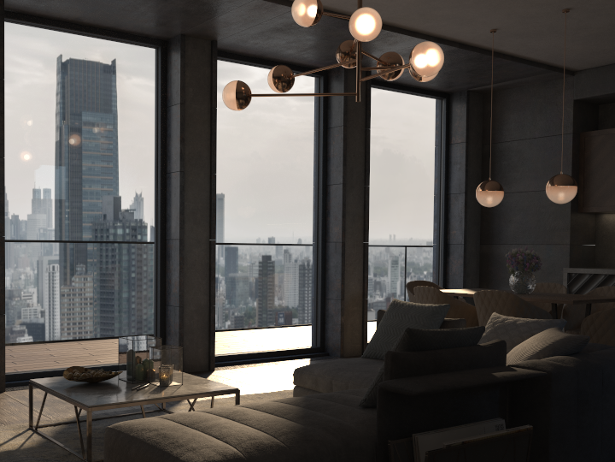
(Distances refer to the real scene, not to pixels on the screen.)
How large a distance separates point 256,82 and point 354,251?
6.59ft

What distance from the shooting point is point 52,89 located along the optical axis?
6.26m

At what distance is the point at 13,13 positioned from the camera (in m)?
6.03

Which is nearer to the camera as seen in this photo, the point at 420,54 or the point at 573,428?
the point at 573,428

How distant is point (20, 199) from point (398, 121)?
446cm

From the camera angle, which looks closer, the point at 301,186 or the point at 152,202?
the point at 152,202

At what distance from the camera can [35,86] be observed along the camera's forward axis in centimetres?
617

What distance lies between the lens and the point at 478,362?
3551 millimetres

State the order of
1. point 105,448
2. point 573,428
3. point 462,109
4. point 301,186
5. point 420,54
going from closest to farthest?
point 105,448 → point 573,428 → point 420,54 → point 301,186 → point 462,109

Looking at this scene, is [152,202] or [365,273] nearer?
[152,202]

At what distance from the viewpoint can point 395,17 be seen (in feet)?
21.1

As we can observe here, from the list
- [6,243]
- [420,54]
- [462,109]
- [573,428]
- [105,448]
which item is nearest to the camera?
[105,448]

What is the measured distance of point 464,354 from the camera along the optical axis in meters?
3.50

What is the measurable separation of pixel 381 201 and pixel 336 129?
3.66ft

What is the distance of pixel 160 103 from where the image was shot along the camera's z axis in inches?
270

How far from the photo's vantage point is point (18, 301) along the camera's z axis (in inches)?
238

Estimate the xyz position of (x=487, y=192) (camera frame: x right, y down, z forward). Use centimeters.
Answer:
(155, -33, 668)

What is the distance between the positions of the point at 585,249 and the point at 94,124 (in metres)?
5.43

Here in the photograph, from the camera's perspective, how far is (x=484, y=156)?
30.4 ft

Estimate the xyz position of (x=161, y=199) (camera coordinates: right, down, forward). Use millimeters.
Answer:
(-1334, -283, 6830)

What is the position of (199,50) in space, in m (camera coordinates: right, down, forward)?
(-0.98, -1.61, 6.85)

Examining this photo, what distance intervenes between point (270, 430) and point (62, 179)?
3.93 metres

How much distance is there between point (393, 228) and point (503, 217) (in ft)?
4.42
